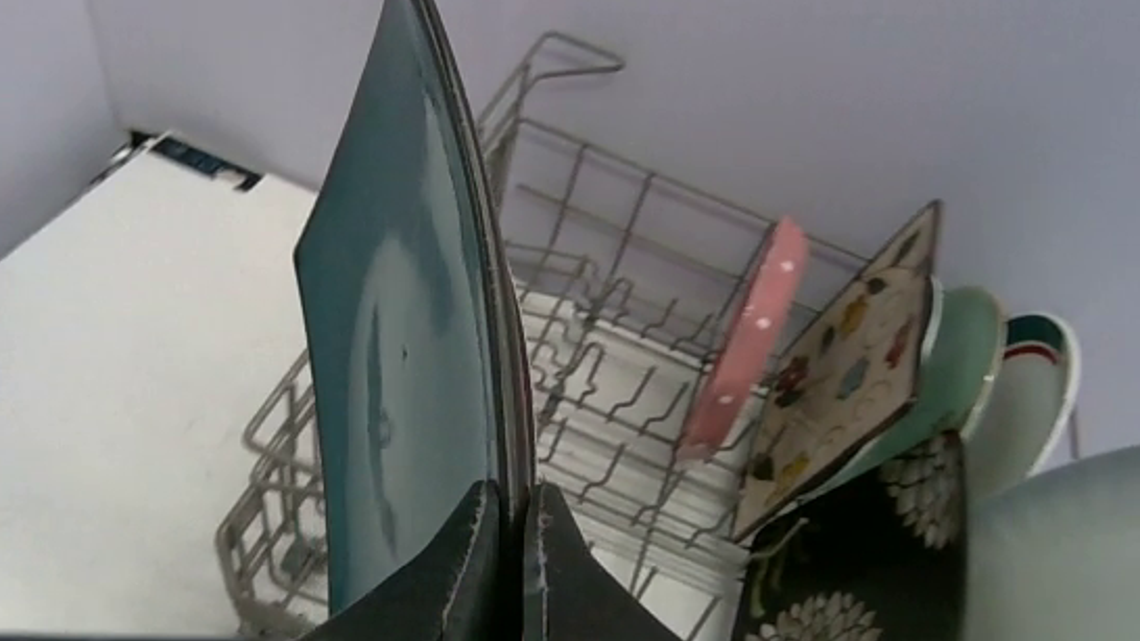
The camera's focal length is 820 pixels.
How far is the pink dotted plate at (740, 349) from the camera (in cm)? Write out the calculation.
True size ≈ 17.7 cm
Edges: (697, 460), (799, 226)
Size in the image = √((799 − 697)² + (460 − 226)²) = 255 px
Depth = focal length × true size / size in the image = 820 × 17.7 / 255 = 56.9 cm
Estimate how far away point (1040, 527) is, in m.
0.50
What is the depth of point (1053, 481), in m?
0.49
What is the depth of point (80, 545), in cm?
55.5
